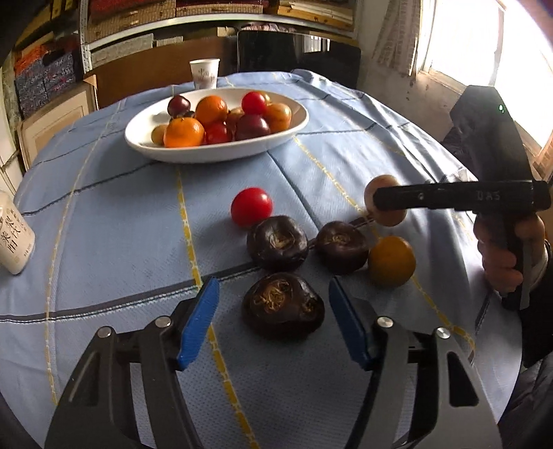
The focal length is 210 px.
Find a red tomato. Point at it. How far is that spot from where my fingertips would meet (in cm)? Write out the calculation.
Where the fingertips would meet: at (273, 283), depth: about 13.1 cm
Red tomato: at (252, 204), depth: about 15.6 cm
Forward = object depth - fingertip depth = 15.6 - 13.1 = 2.5 cm
Right of the fingertips: about -1.5 cm
Down from the fingertips: about -5.2 cm
Total distance = sqrt(forward^2 + right^2 + down^2) = sqrt(2.5^2 + (-1.5)^2 + (-5.2)^2) = 6.0 cm
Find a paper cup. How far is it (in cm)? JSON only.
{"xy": [204, 69], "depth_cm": 37.1}
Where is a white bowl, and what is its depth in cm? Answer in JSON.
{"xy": [139, 128], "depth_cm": 23.4}
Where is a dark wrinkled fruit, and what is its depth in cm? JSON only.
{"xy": [281, 307], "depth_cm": 11.3}
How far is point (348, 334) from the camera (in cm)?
8.2
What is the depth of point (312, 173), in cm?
22.7
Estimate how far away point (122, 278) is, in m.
0.131
